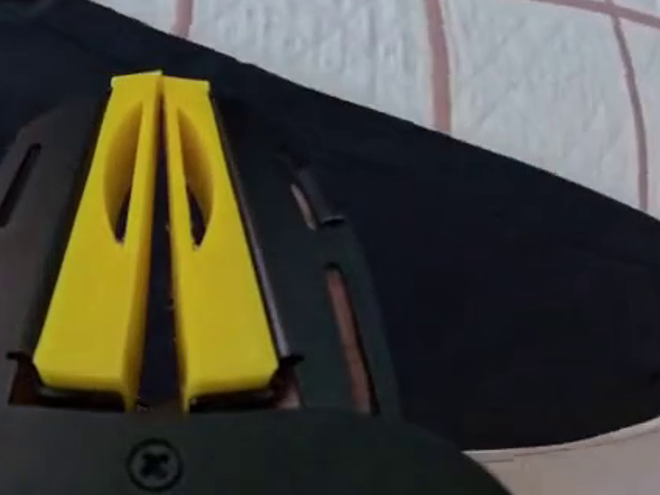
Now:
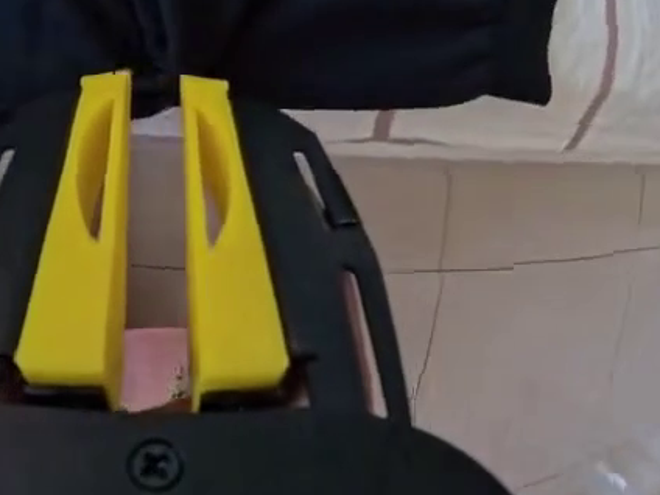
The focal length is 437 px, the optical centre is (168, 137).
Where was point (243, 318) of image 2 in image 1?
moved
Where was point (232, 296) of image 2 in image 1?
moved
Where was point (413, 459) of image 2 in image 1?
on the gripper
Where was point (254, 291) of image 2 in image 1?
moved
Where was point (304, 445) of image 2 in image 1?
on the gripper
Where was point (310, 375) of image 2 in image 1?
on the gripper
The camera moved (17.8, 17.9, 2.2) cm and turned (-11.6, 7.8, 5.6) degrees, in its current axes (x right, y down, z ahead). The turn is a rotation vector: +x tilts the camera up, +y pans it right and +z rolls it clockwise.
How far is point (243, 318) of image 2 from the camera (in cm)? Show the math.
Match in image 1: it moved, so can't triangulate
Depth ≈ 6.8 cm
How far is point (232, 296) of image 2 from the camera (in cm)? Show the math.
Match in image 1: it moved, so can't triangulate
Depth ≈ 7.1 cm
